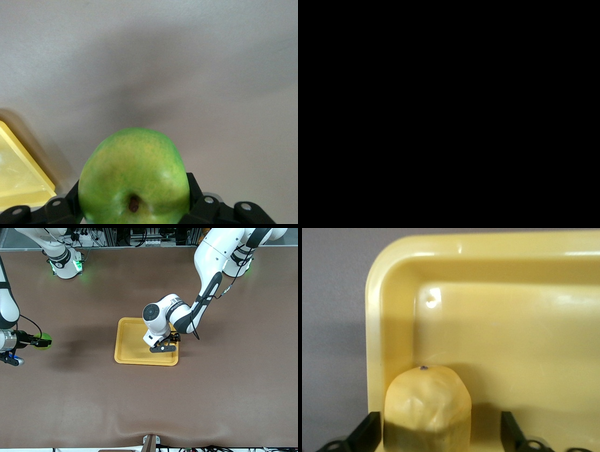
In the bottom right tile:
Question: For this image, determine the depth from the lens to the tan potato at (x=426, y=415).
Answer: 12.7 centimeters

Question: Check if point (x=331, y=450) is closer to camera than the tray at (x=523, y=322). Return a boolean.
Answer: true

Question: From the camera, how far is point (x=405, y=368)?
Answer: 17.4 centimeters

